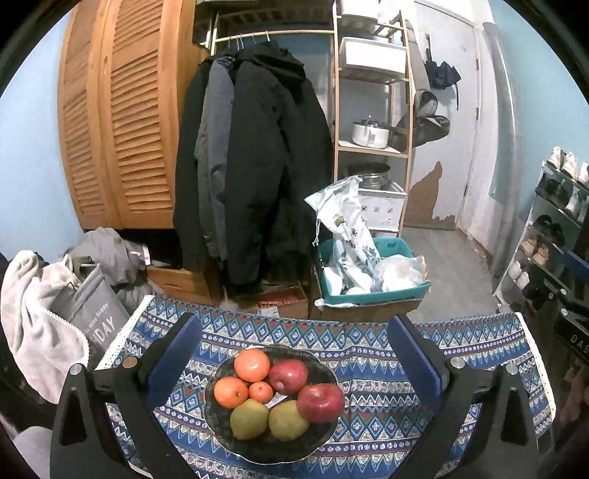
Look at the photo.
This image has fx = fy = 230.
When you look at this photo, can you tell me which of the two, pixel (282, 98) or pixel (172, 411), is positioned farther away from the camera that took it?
pixel (282, 98)
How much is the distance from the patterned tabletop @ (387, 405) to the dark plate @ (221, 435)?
about 30.4 cm
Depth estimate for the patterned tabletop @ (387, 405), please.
about 31.7 cm
